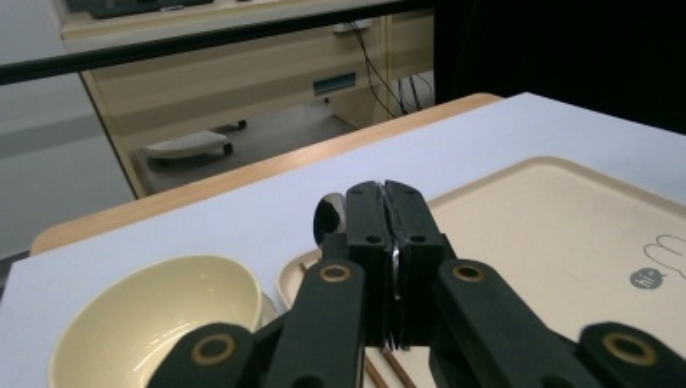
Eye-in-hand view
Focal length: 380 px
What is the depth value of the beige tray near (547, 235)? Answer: Along the camera's viewing axis, the beige tray near (547, 235) is 0.360 m out.
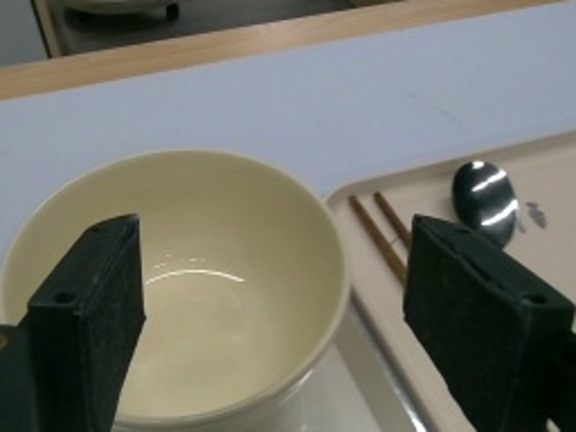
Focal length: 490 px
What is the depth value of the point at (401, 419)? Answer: Along the camera's viewing axis, the point at (401, 419) is 0.200 m out.
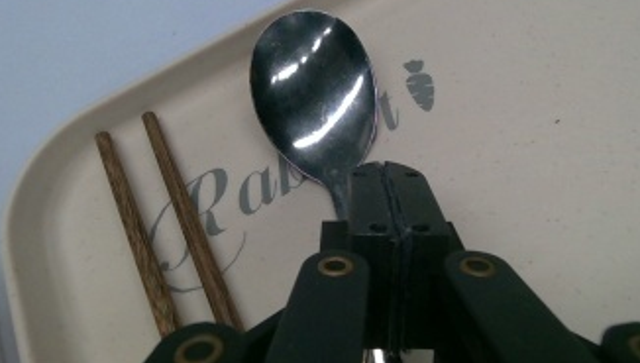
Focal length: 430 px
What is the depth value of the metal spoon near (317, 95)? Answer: Along the camera's viewing axis, the metal spoon near (317, 95) is 0.118 m out.
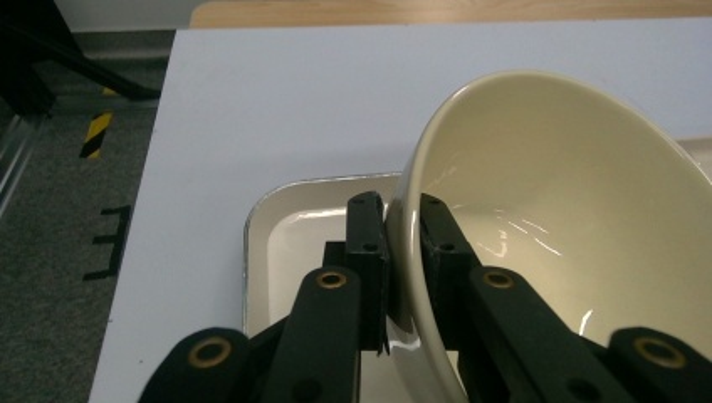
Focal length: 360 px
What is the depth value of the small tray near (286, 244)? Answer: Along the camera's viewing axis, the small tray near (286, 244) is 0.187 m out.
